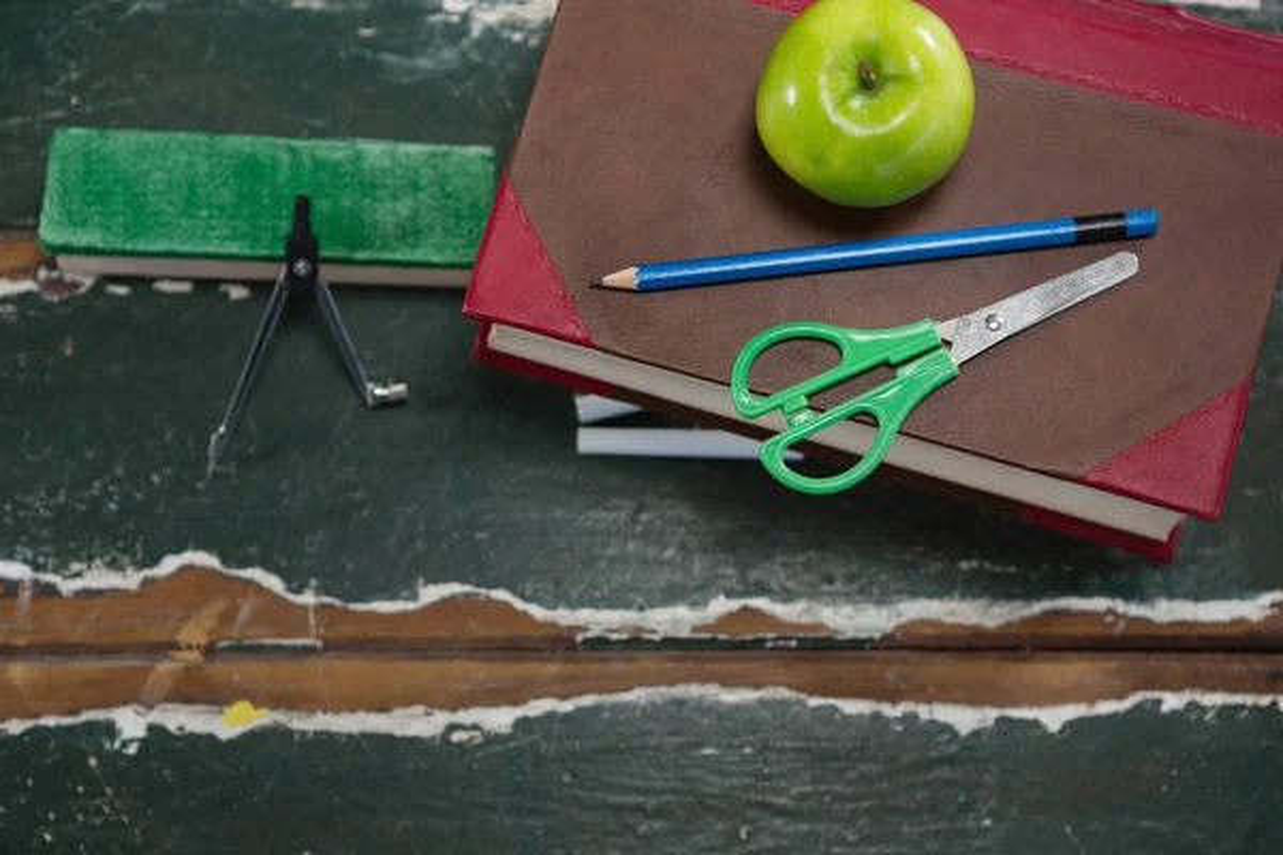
- Measure how far the blue pencil @ (x=884, y=251) and the green scissors @ (x=911, y=360) are from each other.
- 3.5 cm
- Please report the distance between the lens and the green scissors.
- 62.9 cm
- Using depth, how far is the point at (x=460, y=231) from the green eraser @ (x=257, y=206)?
- 7.0 cm
- Please compute the straight-line distance between the point at (x=319, y=488) and the point at (x=706, y=503).
- 13.4 cm
